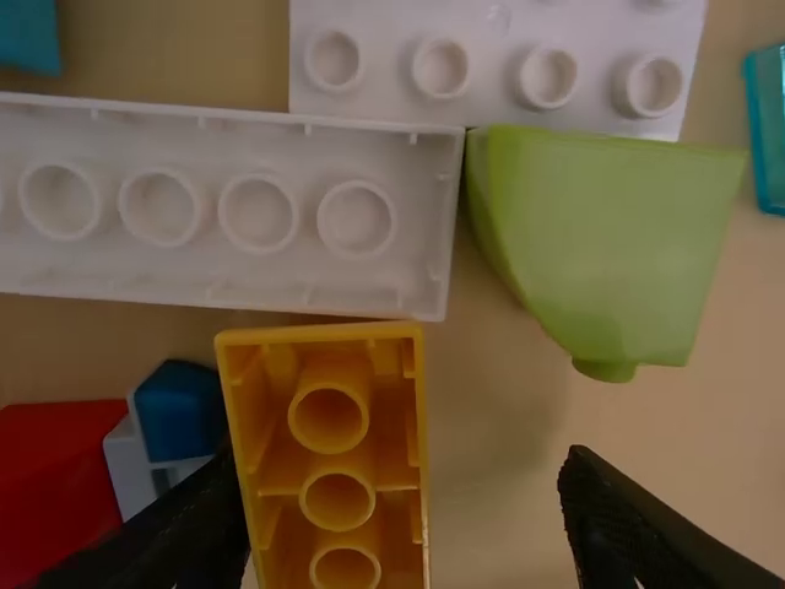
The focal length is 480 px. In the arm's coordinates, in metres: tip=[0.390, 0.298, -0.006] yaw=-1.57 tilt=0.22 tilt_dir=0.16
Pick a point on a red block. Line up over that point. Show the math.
Red block: pixel (58, 506)
Going straight down, the gripper lands at: (405, 472)
Offset right in the image ≈ -0.061 m
Offset up in the image ≈ 0.001 m
Image right, in the arm's axes = (cos(yaw), sin(yaw)) = (cos(-1.57), sin(-1.57)) = (0.001, -1.000)
Image up, in the arm's axes = (-sin(yaw), cos(yaw)) = (1.000, 0.001)
Move = offset right × image right + offset up × image up = -0.061 × (0.001, -1.000) + 0.001 × (1.000, 0.001) = (0.001, 0.061) m
Goal = tip + move = (0.390, 0.298) + (0.001, 0.061) = (0.391, 0.359) m
Distance to move = √(0.001² + 0.061²) = 0.061 m
Already lined up (within 0.02 m)? 0.061 ≥ 0.02, so no
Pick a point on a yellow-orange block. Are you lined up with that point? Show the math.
Yellow-orange block: pixel (325, 399)
Going straight down, the gripper lands at: (405, 472)
Offset right in the image ≈ -0.013 m
Offset up in the image ≈ 0.020 m
Image right, in the arm's axes = (cos(yaw), sin(yaw)) = (cos(-1.57), sin(-1.57)) = (0.001, -1.000)
Image up, in the arm's axes = (-sin(yaw), cos(yaw)) = (1.000, 0.001)
Move = offset right × image right + offset up × image up = -0.013 × (0.001, -1.000) + 0.020 × (1.000, 0.001) = (0.020, 0.013) m
Goal = tip + move = (0.390, 0.298) + (0.020, 0.013) = (0.410, 0.311) m
Distance to move = √(0.020² + 0.013²) = 0.024 m
Lined up (within 0.02 m)? 0.024 ≥ 0.02, so no
